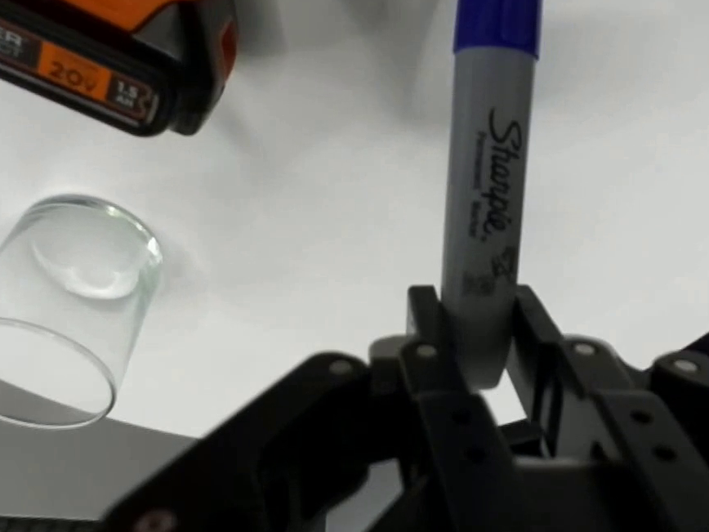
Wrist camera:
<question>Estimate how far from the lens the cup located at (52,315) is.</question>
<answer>roughly 267 millimetres</answer>
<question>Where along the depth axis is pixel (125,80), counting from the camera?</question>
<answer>roughly 181 millimetres</answer>
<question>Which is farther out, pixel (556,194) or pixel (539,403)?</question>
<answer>pixel (556,194)</answer>
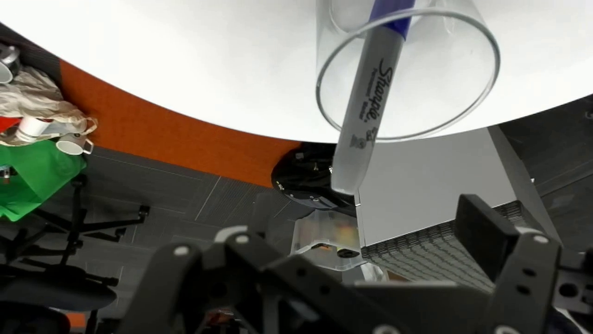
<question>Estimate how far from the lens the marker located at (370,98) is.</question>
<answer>roughly 161 millimetres</answer>
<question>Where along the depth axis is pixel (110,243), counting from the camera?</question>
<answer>roughly 2623 millimetres</answer>
